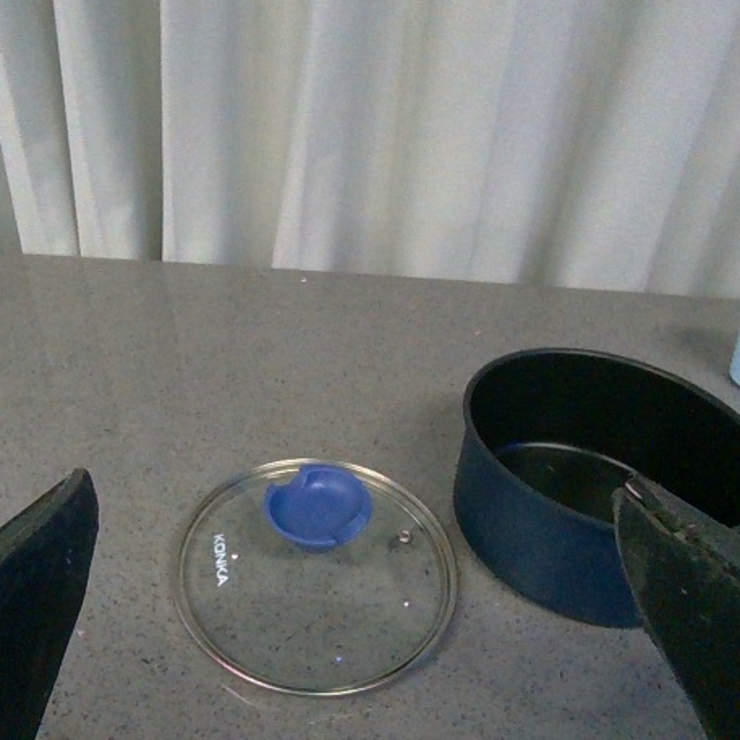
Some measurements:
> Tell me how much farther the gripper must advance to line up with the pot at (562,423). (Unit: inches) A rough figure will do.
12 inches.
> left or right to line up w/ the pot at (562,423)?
For the pot at (562,423), it's right.
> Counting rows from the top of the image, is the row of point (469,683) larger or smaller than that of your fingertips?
The row number is larger for point (469,683).
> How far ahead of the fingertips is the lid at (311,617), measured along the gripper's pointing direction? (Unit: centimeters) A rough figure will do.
Close to 16 centimeters.
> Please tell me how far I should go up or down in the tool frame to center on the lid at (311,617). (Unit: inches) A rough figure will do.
It's 9 inches down in the gripper's frame.
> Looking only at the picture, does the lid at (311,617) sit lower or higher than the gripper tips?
The lid at (311,617) is lower in the picture.
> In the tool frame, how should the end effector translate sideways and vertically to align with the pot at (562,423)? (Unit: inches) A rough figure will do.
It's 7 inches right and 8 inches down in the gripper's frame.
